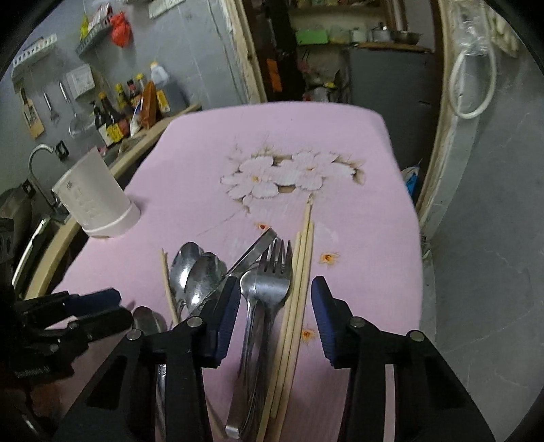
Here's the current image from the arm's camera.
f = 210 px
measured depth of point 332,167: 250mm
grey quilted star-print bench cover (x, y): not visible
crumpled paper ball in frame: no
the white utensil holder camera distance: 198mm
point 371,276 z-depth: 149mm
